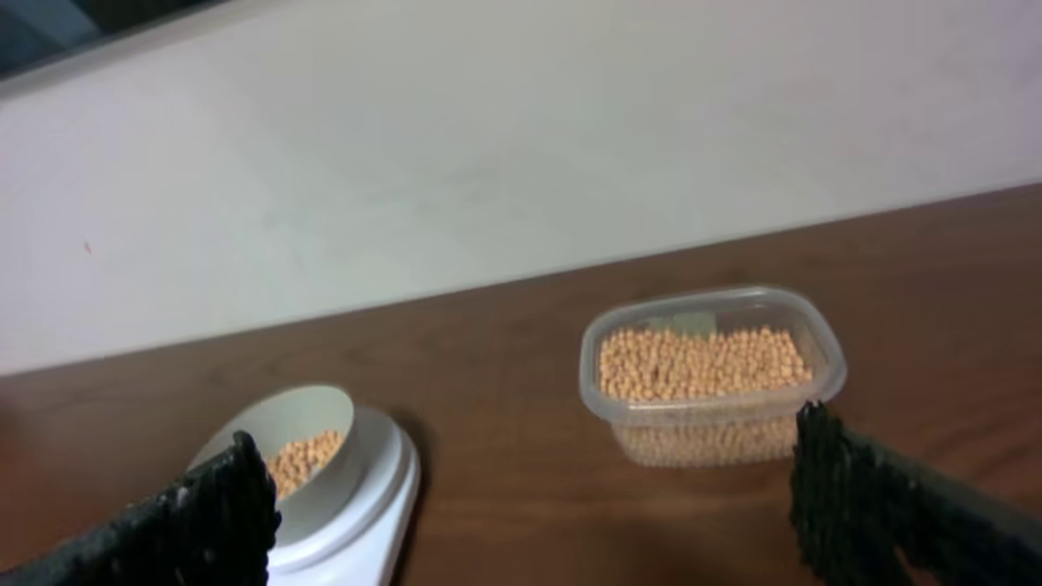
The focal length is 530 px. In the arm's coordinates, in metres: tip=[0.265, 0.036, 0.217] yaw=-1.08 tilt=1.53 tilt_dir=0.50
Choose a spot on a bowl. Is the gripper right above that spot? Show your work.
Bowl: at (310, 409)
Where the gripper would land: below the picture
Offset right in the picture ≈ -0.207 m
Offset up in the picture ≈ 0.257 m
Picture right, in the arm's axes = (cos(yaw), sin(yaw)) = (cos(-1.08), sin(-1.08)) = (0.471, -0.882)
Picture up, in the arm's axes = (-sin(yaw), cos(yaw)) = (0.882, 0.471)
Move = offset right × picture right + offset up × picture up = -0.207 × (0.471, -0.882) + 0.257 × (0.882, 0.471) = (0.129, 0.304) m
Goal = tip + move = (0.265, 0.036) + (0.129, 0.304) = (0.394, 0.340) m
Length of the move = √(0.129² + 0.304²) = 0.330 m
Lined up (within 0.02 m)? 0.330 ≥ 0.02, so no
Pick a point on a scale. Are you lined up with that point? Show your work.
Scale: at (345, 554)
Where the gripper would land: below the picture
Offset right in the picture ≈ -0.167 m
Offset up in the picture ≈ 0.157 m
Picture right, in the arm's axes = (cos(yaw), sin(yaw)) = (cos(-1.08), sin(-1.08)) = (0.471, -0.882)
Picture up, in the arm's axes = (-sin(yaw), cos(yaw)) = (0.882, 0.471)
Move = offset right × picture right + offset up × picture up = -0.167 × (0.471, -0.882) + 0.157 × (0.882, 0.471) = (0.060, 0.221) m
Goal = tip + move = (0.265, 0.036) + (0.060, 0.221) = (0.325, 0.257) m
Length of the move = √(0.060² + 0.221²) = 0.229 m
Lined up (within 0.02 m)? 0.229 ≥ 0.02, so no
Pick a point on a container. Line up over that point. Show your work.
Container: at (733, 428)
Where the gripper would land: below the picture
Offset right in the picture ≈ 0.092 m
Offset up in the picture ≈ 0.182 m
Picture right, in the arm's axes = (cos(yaw), sin(yaw)) = (cos(-1.08), sin(-1.08)) = (0.471, -0.882)
Picture up, in the arm's axes = (-sin(yaw), cos(yaw)) = (0.882, 0.471)
Move = offset right × picture right + offset up × picture up = 0.092 × (0.471, -0.882) + 0.182 × (0.882, 0.471) = (0.204, 0.005) m
Goal = tip + move = (0.265, 0.036) + (0.204, 0.005) = (0.469, 0.041) m
Length of the move = √(0.204² + 0.005²) = 0.204 m
Lined up to begin with (within 0.02 m)? 0.204 ≥ 0.02, so no
